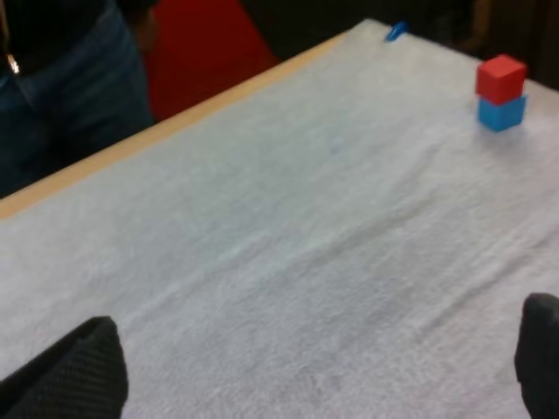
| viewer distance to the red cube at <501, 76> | 612 millimetres |
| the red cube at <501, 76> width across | 52 millimetres |
